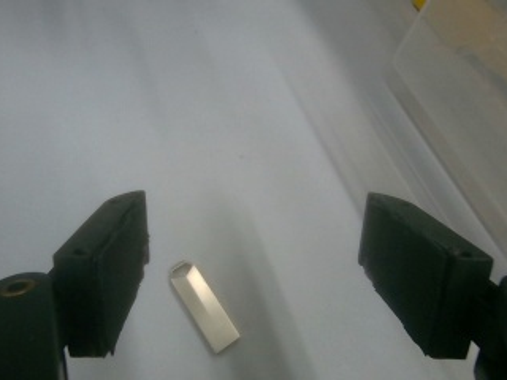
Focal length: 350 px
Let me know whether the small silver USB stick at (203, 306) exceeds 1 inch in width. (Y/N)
N
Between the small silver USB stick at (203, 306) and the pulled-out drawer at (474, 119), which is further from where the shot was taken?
The pulled-out drawer is deeper.
